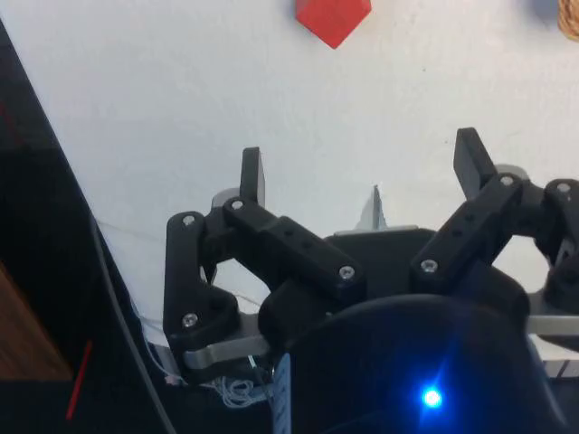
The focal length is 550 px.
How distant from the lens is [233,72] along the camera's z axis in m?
0.590

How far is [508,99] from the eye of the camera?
60.6 cm

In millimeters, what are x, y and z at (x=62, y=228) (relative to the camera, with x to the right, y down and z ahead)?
(-591, 4, 1434)

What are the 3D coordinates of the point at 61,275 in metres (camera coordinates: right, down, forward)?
(-0.560, 0.118, 1.348)

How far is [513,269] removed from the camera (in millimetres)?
816

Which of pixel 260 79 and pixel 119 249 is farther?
pixel 119 249

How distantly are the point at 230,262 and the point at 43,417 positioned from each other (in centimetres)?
60.9

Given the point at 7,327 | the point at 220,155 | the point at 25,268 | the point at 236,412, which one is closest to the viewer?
the point at 220,155

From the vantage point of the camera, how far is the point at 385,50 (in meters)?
0.567

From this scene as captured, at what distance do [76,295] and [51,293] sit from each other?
2.59 inches

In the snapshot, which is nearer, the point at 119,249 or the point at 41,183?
the point at 119,249

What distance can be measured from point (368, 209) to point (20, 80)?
121.5 cm

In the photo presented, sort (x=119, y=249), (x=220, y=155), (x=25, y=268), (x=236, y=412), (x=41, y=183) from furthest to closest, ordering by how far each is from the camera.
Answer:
(x=41, y=183) > (x=25, y=268) > (x=236, y=412) > (x=119, y=249) > (x=220, y=155)

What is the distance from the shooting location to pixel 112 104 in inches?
24.50

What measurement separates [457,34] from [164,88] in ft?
1.023

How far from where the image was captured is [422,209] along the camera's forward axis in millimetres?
731

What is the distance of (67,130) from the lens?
65.1cm

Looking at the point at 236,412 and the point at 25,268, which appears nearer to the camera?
the point at 236,412

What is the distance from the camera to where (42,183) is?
1526mm

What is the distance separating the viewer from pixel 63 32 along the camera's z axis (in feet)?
1.841

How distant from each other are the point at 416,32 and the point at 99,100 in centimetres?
35.1

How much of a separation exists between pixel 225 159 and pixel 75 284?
0.812 meters

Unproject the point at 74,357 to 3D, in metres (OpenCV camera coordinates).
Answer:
(-0.469, 0.283, 1.200)
